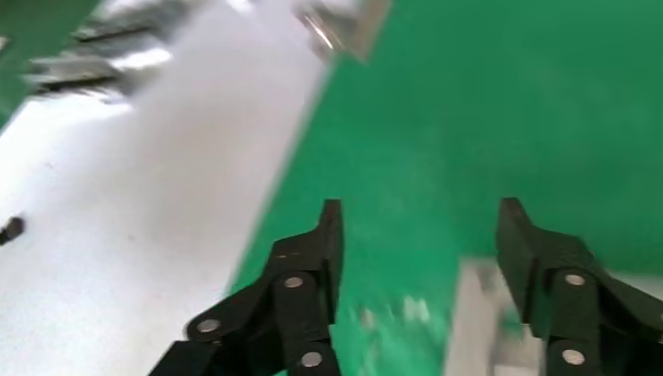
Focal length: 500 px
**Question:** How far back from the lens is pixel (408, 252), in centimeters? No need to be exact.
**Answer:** 26 centimeters.

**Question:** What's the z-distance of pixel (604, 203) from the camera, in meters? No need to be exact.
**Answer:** 0.24 meters.

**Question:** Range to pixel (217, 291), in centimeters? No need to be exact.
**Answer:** 43 centimeters.

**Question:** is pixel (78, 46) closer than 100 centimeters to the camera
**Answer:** Yes.

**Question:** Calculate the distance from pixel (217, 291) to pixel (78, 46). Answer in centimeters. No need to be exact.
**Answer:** 43 centimeters.

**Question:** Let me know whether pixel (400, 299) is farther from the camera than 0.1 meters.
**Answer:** Yes.

